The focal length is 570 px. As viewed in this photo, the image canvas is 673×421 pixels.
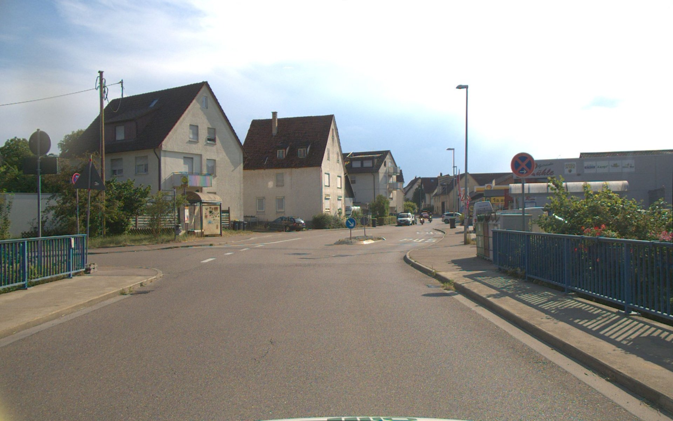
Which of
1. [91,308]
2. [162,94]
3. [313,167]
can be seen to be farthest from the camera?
[313,167]

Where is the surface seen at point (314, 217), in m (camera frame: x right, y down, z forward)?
(-2.98, 1.09, 60.94)

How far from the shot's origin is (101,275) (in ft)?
45.7

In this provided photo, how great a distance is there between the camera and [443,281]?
12.5m

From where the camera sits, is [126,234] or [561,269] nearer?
[561,269]

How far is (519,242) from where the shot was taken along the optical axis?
41.3ft

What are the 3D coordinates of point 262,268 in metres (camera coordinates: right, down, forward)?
(-2.26, 1.65, 15.96)

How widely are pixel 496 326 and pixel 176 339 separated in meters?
4.14

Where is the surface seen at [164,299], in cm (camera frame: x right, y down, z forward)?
(-332, 165, 1059)

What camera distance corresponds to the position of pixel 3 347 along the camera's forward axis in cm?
693

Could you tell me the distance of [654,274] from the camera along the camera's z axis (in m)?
7.29

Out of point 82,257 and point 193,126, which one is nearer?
point 82,257

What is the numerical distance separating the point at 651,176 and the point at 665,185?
2.99ft

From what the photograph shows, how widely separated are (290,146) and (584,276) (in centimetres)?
5761

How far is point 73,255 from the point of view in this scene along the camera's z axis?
13926 millimetres

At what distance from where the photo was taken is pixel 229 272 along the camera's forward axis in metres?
15.1

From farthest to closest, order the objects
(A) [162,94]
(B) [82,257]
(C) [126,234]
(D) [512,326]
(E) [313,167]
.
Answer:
(E) [313,167] → (A) [162,94] → (C) [126,234] → (B) [82,257] → (D) [512,326]

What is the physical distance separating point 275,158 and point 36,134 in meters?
51.0

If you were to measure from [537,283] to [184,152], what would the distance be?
39290 millimetres

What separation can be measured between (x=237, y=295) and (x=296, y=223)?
153ft

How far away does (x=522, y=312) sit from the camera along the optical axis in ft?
26.3

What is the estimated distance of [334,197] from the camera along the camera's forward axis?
223ft

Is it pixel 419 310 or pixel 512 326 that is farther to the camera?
pixel 419 310
